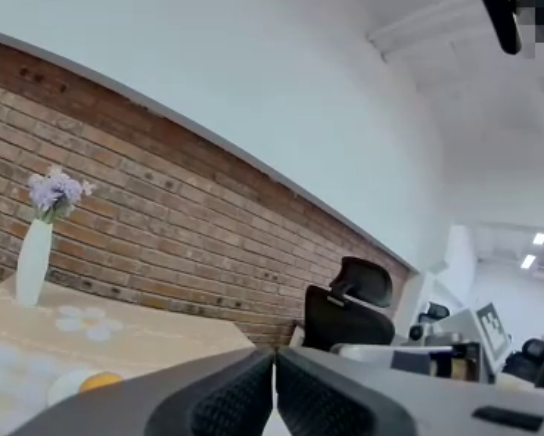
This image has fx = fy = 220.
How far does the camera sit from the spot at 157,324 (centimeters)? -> It's roughly 60 cm from the lens.
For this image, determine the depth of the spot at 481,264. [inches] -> Roughly 156 in from the viewpoint.
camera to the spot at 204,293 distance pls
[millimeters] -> Looks like 953 mm.
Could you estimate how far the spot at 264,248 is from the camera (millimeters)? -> I'd say 1126 mm.
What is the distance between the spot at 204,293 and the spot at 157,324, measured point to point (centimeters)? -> 36 cm
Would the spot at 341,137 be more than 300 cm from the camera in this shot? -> no
